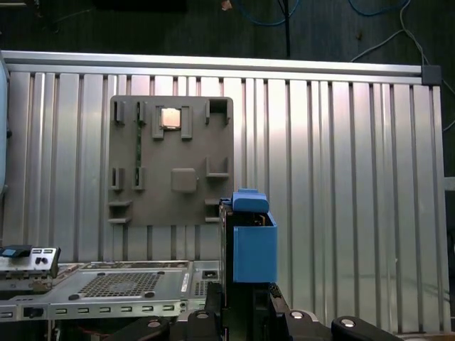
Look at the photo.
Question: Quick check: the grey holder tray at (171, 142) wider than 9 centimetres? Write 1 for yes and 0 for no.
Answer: 1

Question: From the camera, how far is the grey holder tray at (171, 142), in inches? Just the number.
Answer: 18.4

